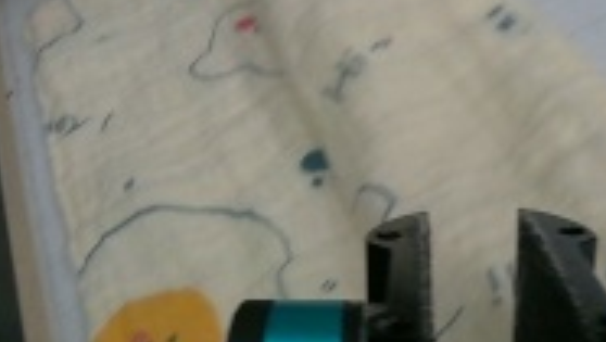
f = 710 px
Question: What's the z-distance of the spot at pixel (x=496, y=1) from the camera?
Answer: ~9 inches.

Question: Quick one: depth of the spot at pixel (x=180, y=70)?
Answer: ~10 inches.

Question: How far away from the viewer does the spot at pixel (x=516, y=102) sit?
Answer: ~8 inches.

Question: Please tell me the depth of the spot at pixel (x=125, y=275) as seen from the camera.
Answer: ~8 inches.

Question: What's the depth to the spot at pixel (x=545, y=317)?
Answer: ~4 inches.

